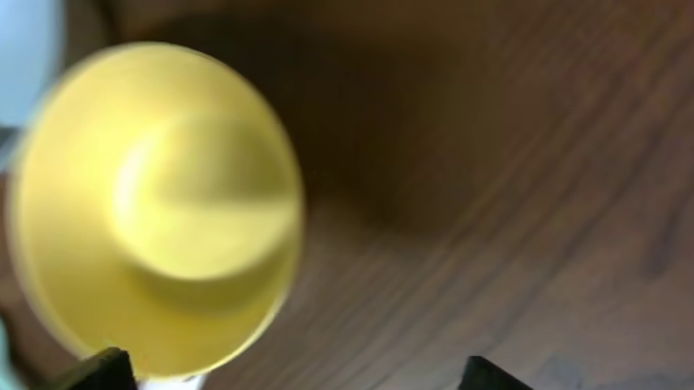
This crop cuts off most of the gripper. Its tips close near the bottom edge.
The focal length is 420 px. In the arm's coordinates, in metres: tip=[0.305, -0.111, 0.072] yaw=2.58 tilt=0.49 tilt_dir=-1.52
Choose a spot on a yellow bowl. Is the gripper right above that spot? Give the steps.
Yellow bowl: at (157, 193)
Where the gripper would land: (351, 311)
Error right in the picture ≈ -0.091 m
Error up in the picture ≈ 0.049 m
Picture right, in the arm's axes = (cos(yaw), sin(yaw)) = (cos(2.58), sin(2.58)) = (-0.846, 0.533)
Picture up, in the arm's axes = (-sin(yaw), cos(yaw)) = (-0.533, -0.846)
Move = error right × picture right + error up × picture up = -0.091 × (-0.846, 0.533) + 0.049 × (-0.533, -0.846) = (0.051, -0.090) m
Target = tip + move = (0.305, -0.111) + (0.051, -0.090) = (0.356, -0.201) m
Length of the move = √(0.051² + (-0.090)²) = 0.103 m
Lined up (within 0.02 m)? 0.103 ≥ 0.02, so no
